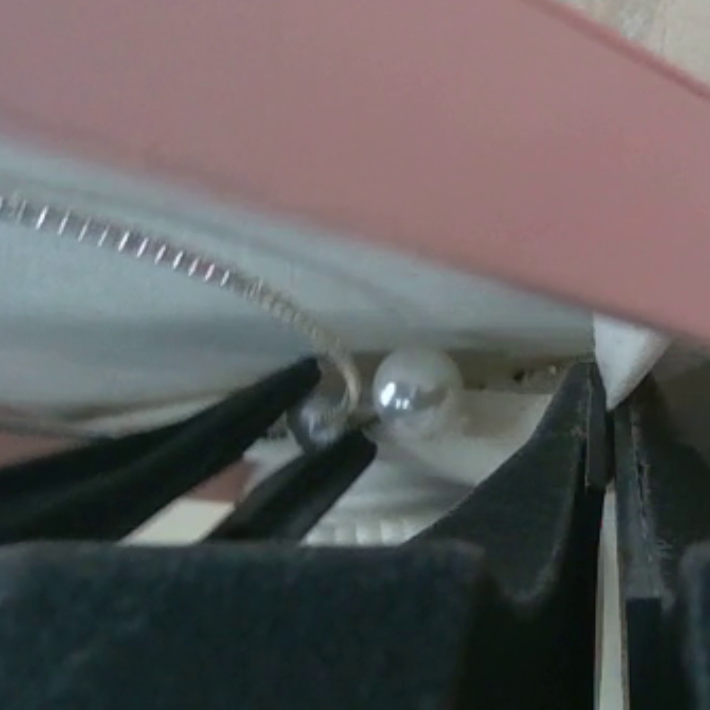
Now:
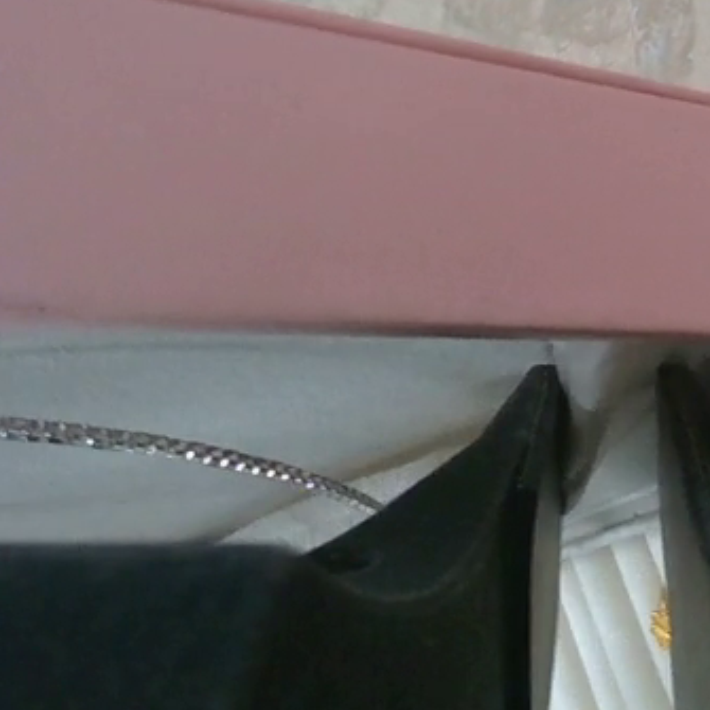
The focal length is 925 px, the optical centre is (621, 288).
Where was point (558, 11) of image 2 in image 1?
out of view
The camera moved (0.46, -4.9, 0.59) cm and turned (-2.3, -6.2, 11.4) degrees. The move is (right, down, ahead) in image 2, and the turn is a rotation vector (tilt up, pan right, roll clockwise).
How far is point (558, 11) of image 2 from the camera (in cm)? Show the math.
Match in image 1: out of view, so can't triangulate
Depth: about 29.8 cm
